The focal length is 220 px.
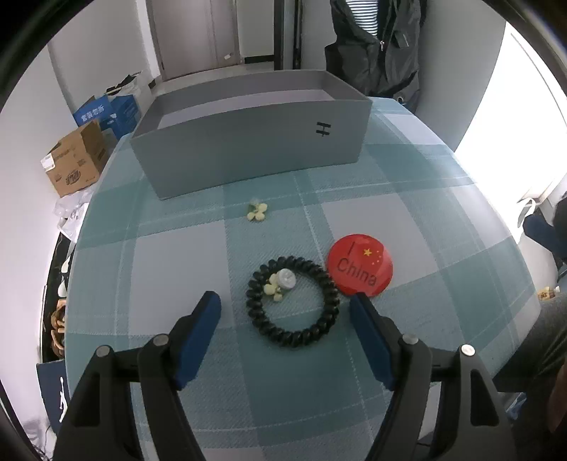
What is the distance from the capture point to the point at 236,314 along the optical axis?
0.381 feet

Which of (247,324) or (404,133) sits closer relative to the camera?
(247,324)

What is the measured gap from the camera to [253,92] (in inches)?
7.35

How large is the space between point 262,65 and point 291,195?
2251 mm

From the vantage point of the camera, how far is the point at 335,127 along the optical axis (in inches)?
5.79

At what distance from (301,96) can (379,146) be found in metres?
0.100

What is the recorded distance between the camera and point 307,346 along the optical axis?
0.107 m

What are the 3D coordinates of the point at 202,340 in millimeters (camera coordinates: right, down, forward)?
(-36, 43, 84)

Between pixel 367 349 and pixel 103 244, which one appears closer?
pixel 367 349

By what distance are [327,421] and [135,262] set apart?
0.158 meters

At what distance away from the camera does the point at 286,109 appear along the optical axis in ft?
0.412

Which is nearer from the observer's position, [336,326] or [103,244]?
[336,326]

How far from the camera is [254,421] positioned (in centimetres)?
8.4

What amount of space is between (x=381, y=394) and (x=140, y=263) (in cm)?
17.5

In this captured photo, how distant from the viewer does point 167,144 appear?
0.121 m

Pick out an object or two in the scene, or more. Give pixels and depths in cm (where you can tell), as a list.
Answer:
- black spiral hair tie (293, 301)
- grey box (247, 156): 15.1 cm
- small pale flower earring (279, 281): 11.8 cm
- dark coat (375, 42)

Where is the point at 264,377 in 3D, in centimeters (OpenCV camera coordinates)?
(-1.1, 7.1, 9.8)

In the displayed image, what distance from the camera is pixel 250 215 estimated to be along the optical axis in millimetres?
148
